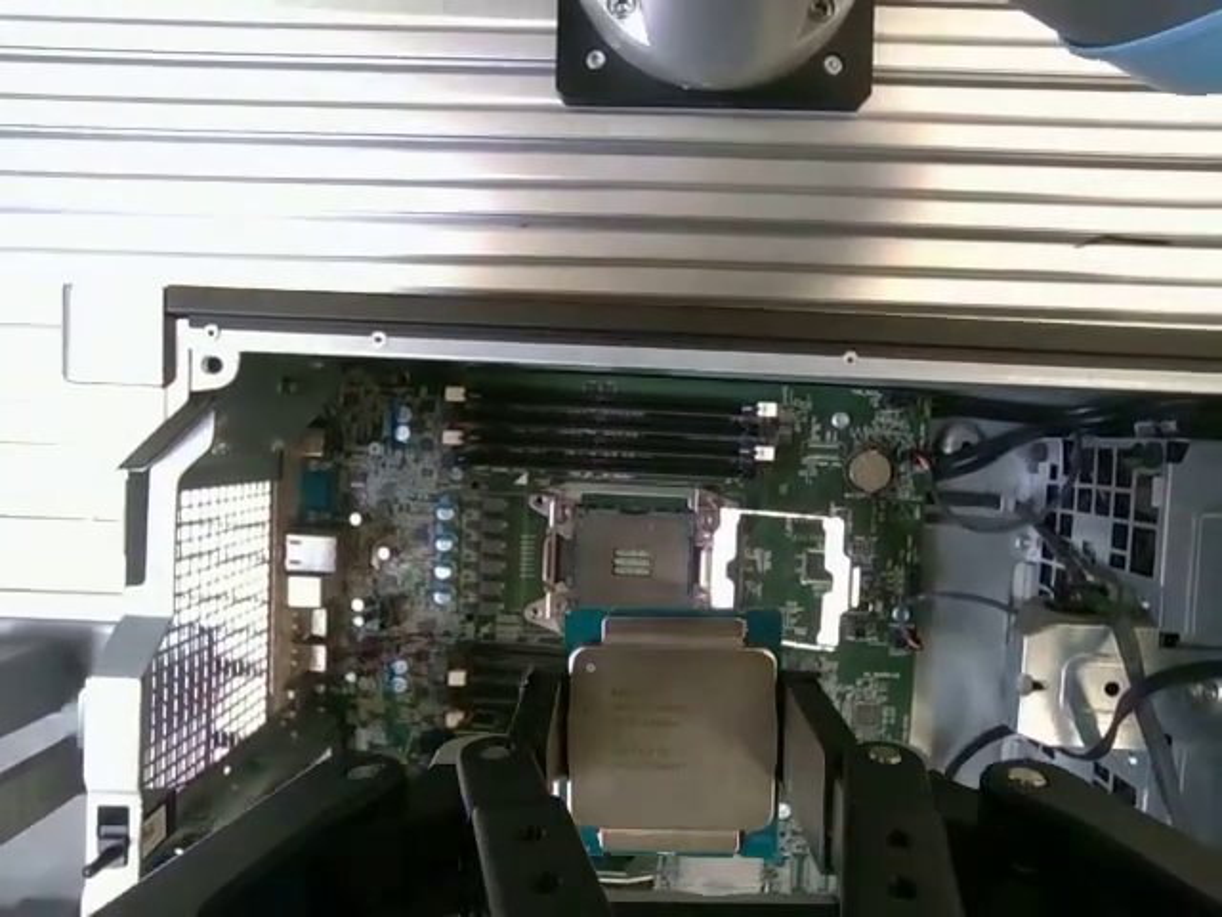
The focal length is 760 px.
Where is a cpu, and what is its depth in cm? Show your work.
Position in the image: (674, 734)
Opposite edges: (664, 853), (667, 615)
Apparent size = √((667 − 664)² + (853 − 615)²) = 238 px
True size ≈ 4.9 cm
Depth = focal length × true size ÷ apparent size = 760 × 4.9 ÷ 238 = 15.6 cm
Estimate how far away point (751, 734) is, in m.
0.155
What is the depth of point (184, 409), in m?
0.228
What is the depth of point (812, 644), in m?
0.375
